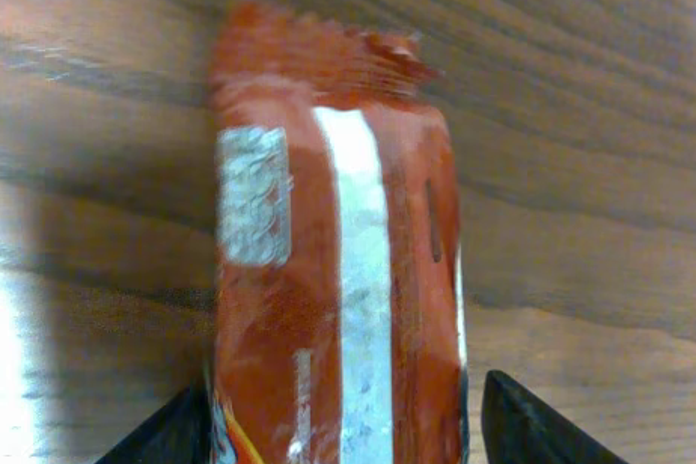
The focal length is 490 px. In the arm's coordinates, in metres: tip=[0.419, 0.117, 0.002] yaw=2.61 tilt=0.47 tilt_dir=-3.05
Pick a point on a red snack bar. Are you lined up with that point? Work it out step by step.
Red snack bar: at (339, 440)
Going straight down, the gripper lands at: (329, 423)
Error right in the picture ~ -0.005 m (measured in the arm's xy plane; from this camera angle, the point appears right of the landing spot)
Error up in the picture ~ 0.007 m (measured in the arm's xy plane; from this camera angle, the point appears below the landing spot)
Picture right, in the arm's axes = (cos(yaw), sin(yaw)) = (cos(2.61), sin(2.61)) = (-0.862, 0.507)
Picture up, in the arm's axes = (-sin(yaw), cos(yaw)) = (-0.507, -0.862)
Move = error right * picture right + error up * picture up = -0.005 * (-0.862, 0.507) + 0.007 * (-0.507, -0.862) = (0.001, -0.009) m
Goal = tip + move = (0.419, 0.117) + (0.001, -0.009) = (0.420, 0.108) m
Distance to move = sqrt(0.001**2 + (-0.009)**2) = 0.009 m
Lined up (within 0.02 m)? 0.009 < 0.02, so yes
